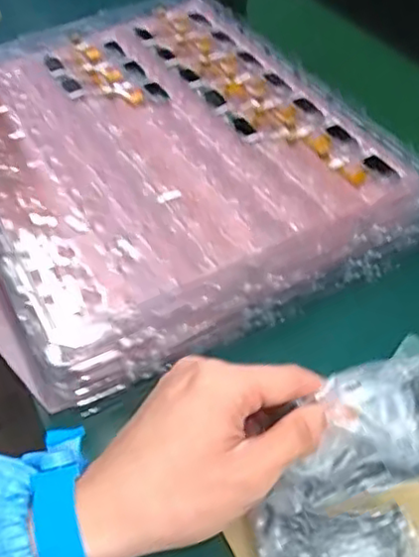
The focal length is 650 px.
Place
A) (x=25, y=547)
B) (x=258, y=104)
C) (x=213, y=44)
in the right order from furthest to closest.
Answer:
1. (x=213, y=44)
2. (x=258, y=104)
3. (x=25, y=547)

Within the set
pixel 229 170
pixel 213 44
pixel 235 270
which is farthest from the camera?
pixel 213 44

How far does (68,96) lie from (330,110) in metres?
0.224

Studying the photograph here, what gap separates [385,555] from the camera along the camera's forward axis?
33.9cm

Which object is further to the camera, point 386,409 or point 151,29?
point 151,29

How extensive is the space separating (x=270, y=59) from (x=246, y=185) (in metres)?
0.165

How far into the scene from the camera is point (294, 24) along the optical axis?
720 millimetres

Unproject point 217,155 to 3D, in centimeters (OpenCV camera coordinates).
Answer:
(0.6, -9.5, 49.7)

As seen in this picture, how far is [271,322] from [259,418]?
0.126 meters

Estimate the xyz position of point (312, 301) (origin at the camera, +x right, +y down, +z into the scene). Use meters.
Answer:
(0.072, 0.016, 0.464)

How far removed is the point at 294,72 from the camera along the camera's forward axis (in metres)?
0.550

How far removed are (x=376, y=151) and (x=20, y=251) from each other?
0.271m

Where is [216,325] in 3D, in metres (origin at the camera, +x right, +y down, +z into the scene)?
(0.005, 0.030, 0.421)

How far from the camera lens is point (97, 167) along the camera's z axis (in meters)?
0.496

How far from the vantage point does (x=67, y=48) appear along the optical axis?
0.617 m

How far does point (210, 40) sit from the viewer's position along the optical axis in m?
0.612

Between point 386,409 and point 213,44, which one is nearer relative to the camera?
point 386,409

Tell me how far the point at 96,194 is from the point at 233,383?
0.219 metres

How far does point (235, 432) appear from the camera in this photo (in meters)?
0.301

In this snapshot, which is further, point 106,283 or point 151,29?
point 151,29

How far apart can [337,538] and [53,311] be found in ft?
0.666

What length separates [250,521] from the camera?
345mm

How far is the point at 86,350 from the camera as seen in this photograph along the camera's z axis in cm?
37.6
